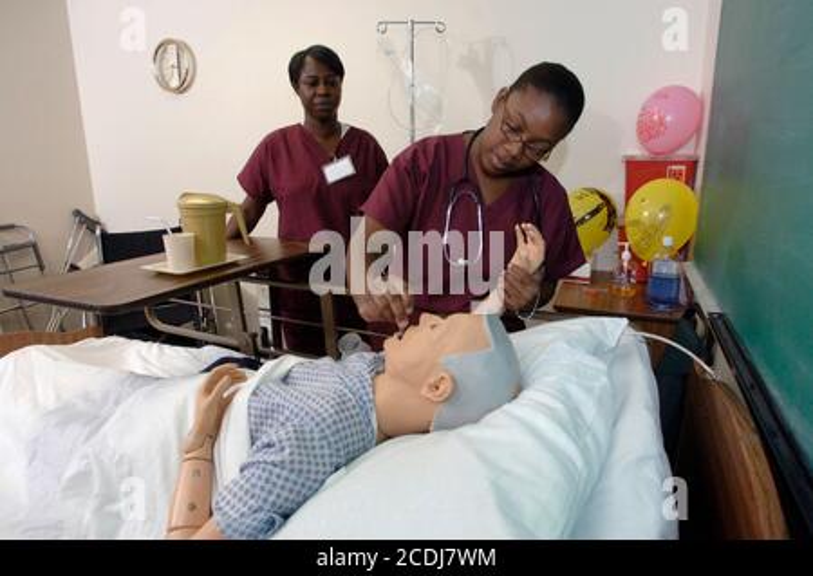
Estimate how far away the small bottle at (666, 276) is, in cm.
191.5
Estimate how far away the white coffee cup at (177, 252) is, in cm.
135.4
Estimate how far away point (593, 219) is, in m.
2.196
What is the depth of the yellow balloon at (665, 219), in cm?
194.5
